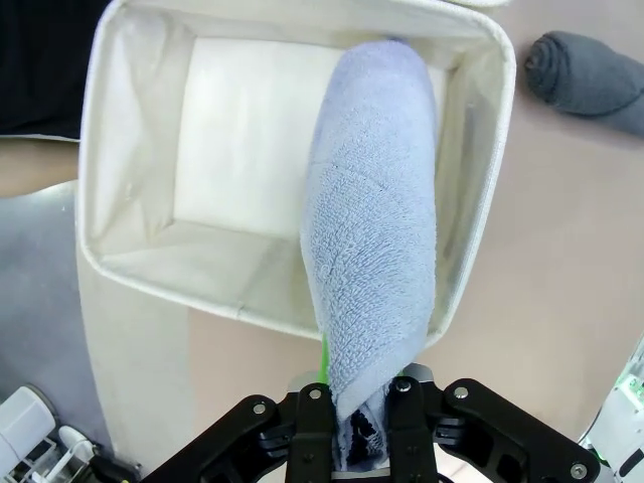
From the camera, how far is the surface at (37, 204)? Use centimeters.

Roughly 145.3 cm.

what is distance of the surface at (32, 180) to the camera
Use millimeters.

Somewhere near 344 mm.

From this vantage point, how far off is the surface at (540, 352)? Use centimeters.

The camera is 36.9 cm from the surface at (540, 352).

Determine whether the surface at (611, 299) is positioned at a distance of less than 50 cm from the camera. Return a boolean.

True

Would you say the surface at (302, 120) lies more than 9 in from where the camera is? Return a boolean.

True

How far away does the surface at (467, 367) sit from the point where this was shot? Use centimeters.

38.6 cm, roughly.

